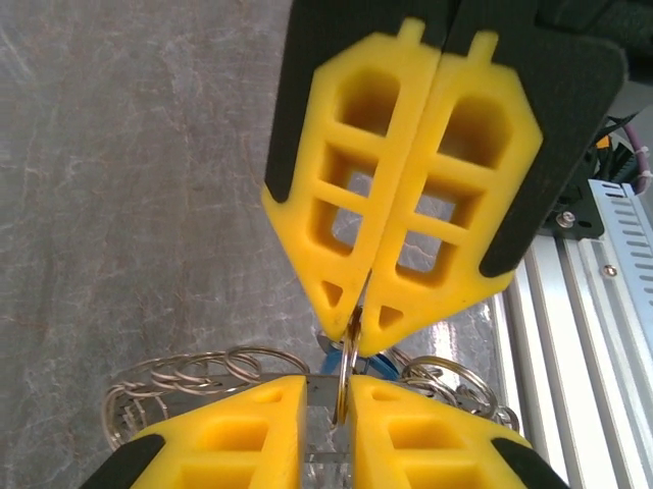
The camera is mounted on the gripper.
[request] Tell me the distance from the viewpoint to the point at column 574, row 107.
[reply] Approx. 6.2 cm.
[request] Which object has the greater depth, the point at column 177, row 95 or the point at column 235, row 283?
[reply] The point at column 177, row 95.
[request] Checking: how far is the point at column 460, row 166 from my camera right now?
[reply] Approx. 7.0 cm.
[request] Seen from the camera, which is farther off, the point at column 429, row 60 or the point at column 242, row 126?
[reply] The point at column 242, row 126.
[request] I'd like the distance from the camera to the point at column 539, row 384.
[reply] Approx. 26.1 cm.
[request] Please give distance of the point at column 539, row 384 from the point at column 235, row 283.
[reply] Approx. 21.3 cm.
